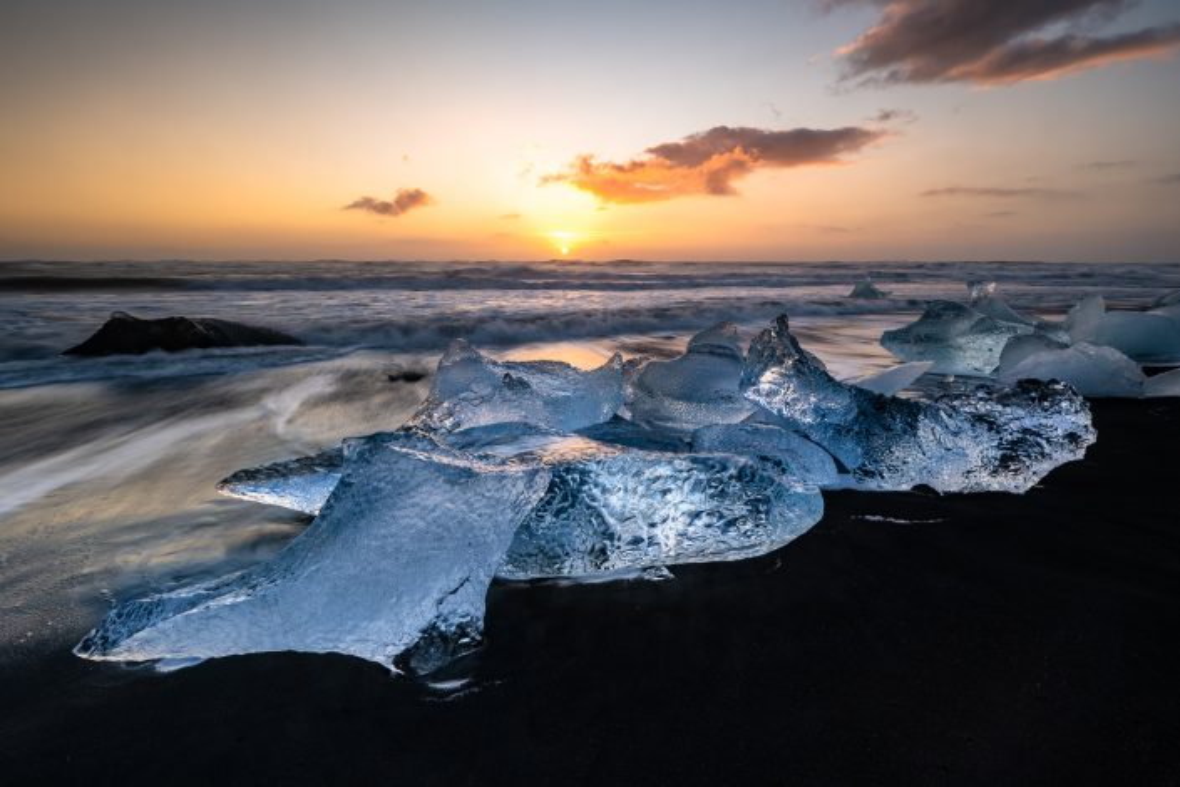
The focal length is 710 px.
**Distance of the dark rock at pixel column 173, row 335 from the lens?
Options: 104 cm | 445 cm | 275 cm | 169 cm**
445 cm

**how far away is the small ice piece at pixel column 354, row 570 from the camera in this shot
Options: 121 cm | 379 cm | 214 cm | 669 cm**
121 cm

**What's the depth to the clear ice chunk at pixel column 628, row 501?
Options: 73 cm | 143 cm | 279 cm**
143 cm

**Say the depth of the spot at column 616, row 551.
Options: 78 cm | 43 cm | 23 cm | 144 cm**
144 cm

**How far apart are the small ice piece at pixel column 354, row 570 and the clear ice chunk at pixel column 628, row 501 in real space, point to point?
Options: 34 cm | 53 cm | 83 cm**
53 cm

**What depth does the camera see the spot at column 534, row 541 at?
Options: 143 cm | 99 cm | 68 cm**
143 cm

